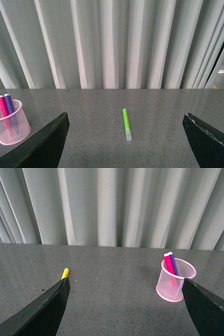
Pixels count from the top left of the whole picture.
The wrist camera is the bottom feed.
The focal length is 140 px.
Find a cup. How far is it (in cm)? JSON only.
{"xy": [171, 285], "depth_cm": 37.2}
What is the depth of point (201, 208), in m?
0.561
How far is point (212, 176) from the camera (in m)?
0.498
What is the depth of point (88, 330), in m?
0.318
